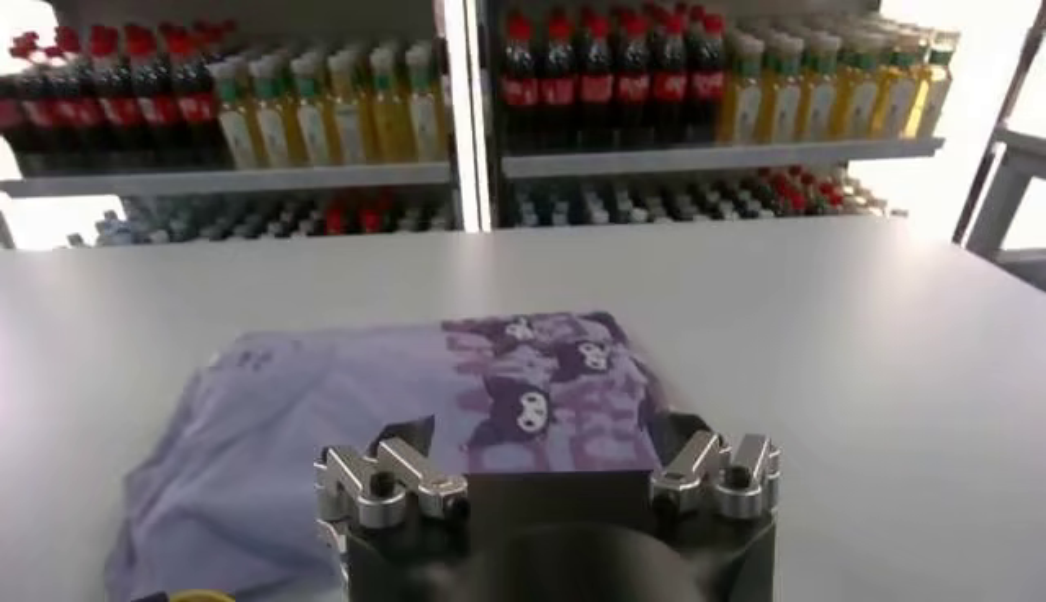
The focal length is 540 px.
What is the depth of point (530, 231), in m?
0.571
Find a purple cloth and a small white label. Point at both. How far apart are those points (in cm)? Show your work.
Purple cloth: pixel (531, 385), depth ≈ 30.5 cm
Small white label: pixel (270, 121), depth ≈ 102.4 cm
Offset in the image plane ≈ 63.3 cm
Depth offset = 102.4 - 30.5 = 71.9 cm
Total distance = √(offset in the image plane² + depth offset²) = √(63.3² + 71.9²) = 95.8 cm
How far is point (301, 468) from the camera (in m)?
0.280
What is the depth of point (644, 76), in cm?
101.4
